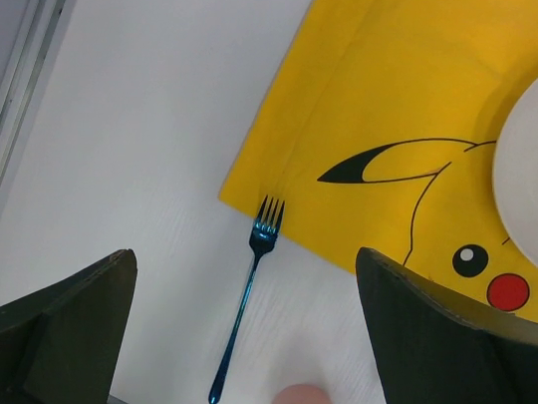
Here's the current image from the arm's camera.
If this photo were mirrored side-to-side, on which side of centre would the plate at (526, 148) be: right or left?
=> left
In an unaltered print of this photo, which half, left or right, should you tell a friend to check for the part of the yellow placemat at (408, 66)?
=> right
